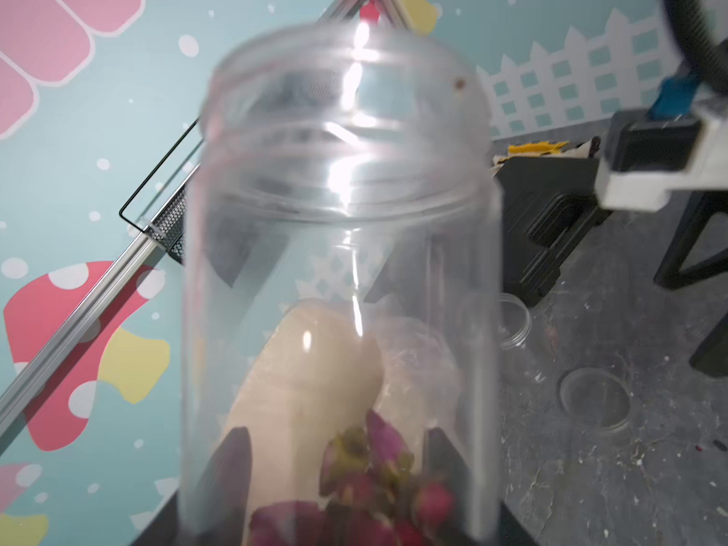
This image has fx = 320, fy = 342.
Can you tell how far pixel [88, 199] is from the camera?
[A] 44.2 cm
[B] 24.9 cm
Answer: [A] 44.2 cm
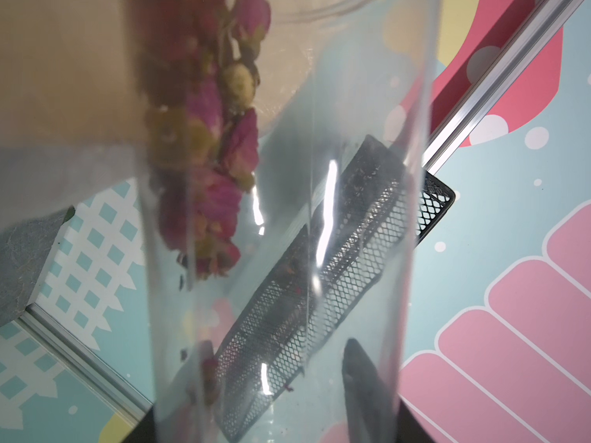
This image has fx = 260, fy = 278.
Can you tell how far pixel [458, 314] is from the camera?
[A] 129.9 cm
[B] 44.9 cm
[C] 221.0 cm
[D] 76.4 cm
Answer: [B] 44.9 cm
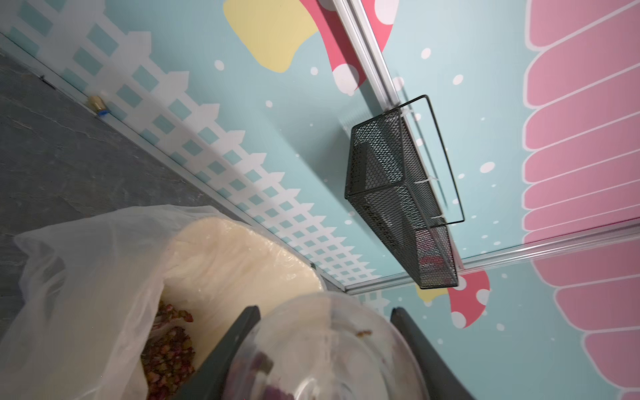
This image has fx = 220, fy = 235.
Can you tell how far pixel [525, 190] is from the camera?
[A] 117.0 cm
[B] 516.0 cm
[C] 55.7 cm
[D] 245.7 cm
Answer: [C] 55.7 cm
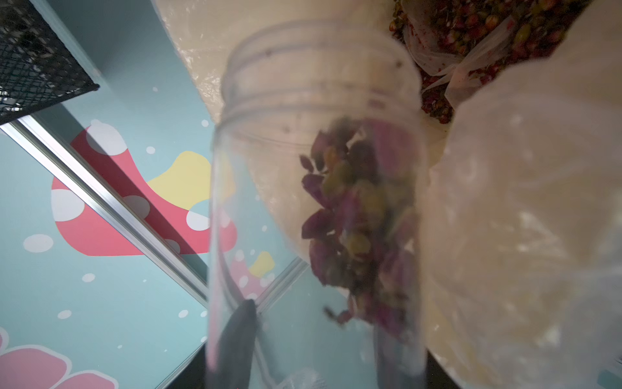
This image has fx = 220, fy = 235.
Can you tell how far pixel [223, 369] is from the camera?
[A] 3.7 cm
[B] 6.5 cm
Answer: [B] 6.5 cm
